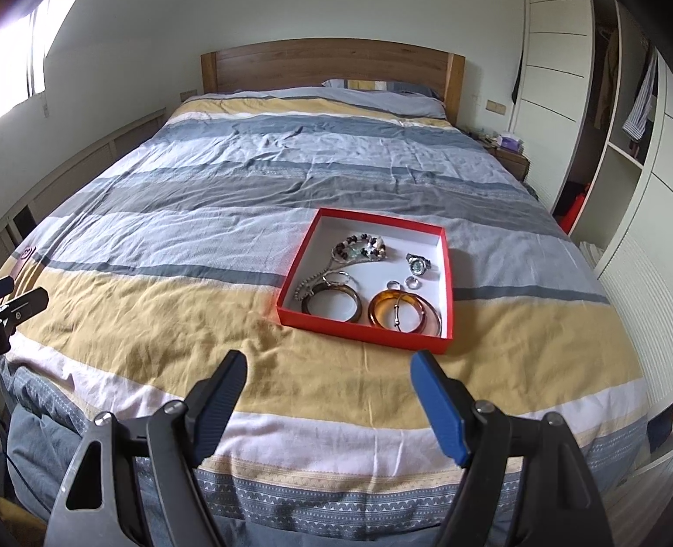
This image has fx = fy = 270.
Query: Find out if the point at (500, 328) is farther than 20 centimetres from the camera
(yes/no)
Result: yes
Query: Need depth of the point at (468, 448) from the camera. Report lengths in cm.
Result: About 6 centimetres from the camera.
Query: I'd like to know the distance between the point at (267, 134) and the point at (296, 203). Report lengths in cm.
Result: 60 centimetres
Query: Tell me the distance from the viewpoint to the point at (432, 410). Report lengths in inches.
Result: About 3 inches from the camera.
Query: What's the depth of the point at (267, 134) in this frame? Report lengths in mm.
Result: 924 millimetres or so.
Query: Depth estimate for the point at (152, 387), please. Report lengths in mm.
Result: 232 millimetres, roughly.
